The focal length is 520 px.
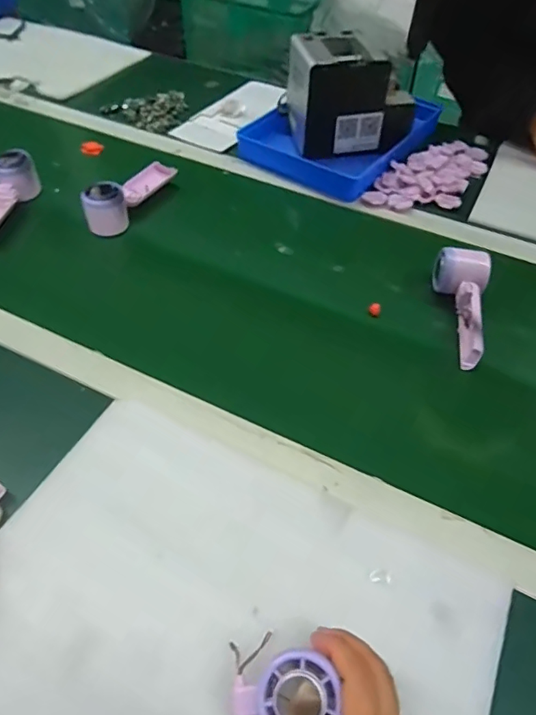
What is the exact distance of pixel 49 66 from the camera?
46.95 inches

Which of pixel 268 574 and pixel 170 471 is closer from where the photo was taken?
pixel 268 574

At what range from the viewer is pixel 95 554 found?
1.427 ft

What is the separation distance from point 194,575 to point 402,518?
0.185m

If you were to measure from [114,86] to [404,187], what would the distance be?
602 millimetres

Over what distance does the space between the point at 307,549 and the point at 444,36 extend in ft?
3.297

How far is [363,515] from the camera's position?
46.1 centimetres

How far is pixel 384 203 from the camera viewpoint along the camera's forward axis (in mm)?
784

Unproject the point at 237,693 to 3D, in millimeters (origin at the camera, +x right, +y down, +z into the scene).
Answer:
(-20, 224, 348)

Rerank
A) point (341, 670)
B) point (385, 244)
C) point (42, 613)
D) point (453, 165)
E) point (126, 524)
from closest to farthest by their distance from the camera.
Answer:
point (341, 670)
point (42, 613)
point (126, 524)
point (385, 244)
point (453, 165)

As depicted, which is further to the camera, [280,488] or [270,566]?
[280,488]

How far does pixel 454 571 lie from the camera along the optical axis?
429 mm

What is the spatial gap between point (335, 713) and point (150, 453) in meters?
0.263

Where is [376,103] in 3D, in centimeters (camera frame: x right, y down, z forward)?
(16.7, -39.1, 80.4)

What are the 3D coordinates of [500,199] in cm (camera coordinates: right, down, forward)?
(38.6, -26.2, 86.5)

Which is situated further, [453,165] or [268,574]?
[453,165]

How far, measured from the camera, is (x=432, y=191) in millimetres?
791

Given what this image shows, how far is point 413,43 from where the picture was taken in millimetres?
830

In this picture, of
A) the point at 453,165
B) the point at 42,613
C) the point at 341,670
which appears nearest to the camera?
the point at 341,670

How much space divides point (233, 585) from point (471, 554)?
20.2 cm

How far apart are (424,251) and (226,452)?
14.98 inches

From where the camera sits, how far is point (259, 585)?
419 mm

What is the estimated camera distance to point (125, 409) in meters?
0.512
